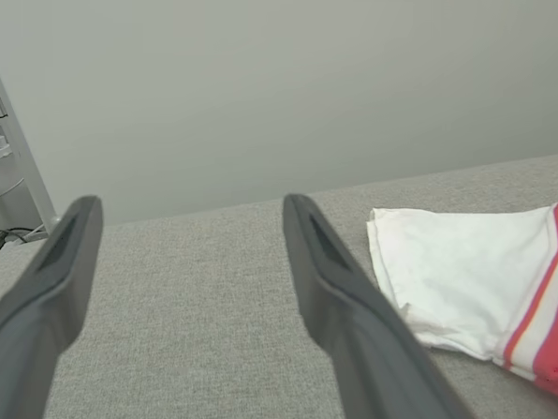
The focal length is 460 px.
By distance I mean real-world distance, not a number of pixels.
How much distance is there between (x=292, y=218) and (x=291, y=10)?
0.502 metres

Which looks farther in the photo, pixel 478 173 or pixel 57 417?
pixel 478 173

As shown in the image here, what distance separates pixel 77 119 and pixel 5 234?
62.6 centimetres

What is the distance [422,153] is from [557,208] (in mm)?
355

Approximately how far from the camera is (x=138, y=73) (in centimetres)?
56.4

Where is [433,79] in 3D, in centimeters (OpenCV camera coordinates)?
(18.7, -16.3, 61.1)

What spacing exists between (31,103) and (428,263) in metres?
0.534

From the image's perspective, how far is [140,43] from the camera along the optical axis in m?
0.544

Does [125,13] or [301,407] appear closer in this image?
[301,407]

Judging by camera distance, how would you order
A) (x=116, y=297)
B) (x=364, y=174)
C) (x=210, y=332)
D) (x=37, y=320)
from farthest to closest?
(x=364, y=174), (x=116, y=297), (x=210, y=332), (x=37, y=320)

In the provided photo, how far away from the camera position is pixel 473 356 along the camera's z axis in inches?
9.94

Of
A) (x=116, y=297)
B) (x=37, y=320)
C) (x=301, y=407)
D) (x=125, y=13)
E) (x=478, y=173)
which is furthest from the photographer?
(x=125, y=13)

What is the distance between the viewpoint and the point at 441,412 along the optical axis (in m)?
0.065

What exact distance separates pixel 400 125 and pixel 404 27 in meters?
0.126

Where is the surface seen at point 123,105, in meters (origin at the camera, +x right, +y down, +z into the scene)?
(-0.208, -0.141, 0.587)

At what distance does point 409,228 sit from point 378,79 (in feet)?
1.048

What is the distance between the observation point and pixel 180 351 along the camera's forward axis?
269mm

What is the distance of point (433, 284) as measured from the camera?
0.294m

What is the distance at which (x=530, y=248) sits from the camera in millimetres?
300

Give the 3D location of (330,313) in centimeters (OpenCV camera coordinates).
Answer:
(0.8, 1.7, 8.2)

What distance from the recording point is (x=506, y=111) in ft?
2.113

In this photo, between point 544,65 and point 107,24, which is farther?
point 544,65

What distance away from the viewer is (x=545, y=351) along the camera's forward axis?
0.784ft
